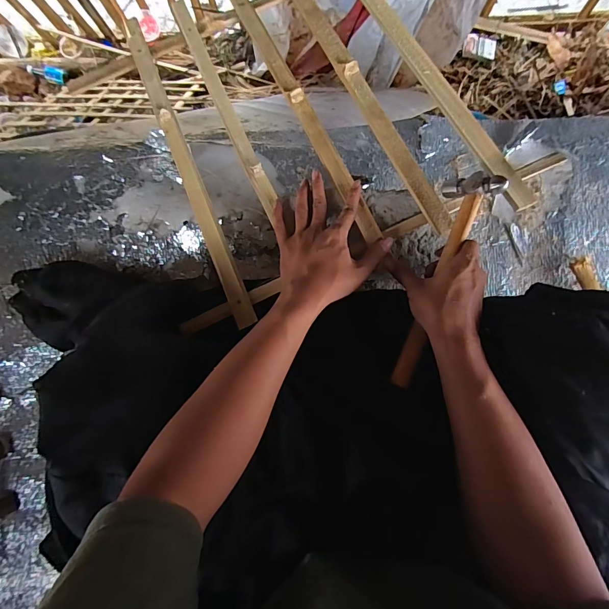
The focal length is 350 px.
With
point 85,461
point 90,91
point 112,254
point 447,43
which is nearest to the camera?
point 85,461

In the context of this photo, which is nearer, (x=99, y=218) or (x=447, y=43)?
(x=99, y=218)

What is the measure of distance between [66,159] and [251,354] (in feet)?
1.597

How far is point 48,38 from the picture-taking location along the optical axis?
1252 mm

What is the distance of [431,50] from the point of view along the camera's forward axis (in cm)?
99.0

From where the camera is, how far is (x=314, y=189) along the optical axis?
0.463m

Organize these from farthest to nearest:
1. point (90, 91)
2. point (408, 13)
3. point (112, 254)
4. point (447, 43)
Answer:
point (90, 91)
point (447, 43)
point (408, 13)
point (112, 254)

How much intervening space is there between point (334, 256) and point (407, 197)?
0.147 metres

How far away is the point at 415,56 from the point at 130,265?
516 millimetres

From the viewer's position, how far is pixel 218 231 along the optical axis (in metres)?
0.469

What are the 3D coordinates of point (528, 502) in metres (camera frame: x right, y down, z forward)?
(0.187, 0.166, 0.297)

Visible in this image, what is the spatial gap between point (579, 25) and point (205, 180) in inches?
50.72

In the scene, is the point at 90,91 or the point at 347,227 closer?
the point at 347,227

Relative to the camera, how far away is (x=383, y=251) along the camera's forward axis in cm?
43.3

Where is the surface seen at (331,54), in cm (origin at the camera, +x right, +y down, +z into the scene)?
(3.9, -36.1, 51.2)

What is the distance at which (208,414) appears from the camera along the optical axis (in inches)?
12.25

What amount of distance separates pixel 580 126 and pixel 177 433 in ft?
2.401

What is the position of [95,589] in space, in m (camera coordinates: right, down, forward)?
(-0.126, 0.172, 0.214)

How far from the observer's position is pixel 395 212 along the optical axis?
18.39 inches

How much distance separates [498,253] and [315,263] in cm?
32.2

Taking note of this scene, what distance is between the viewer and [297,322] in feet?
1.224

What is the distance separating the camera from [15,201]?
551 millimetres

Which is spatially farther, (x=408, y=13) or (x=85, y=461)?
(x=408, y=13)
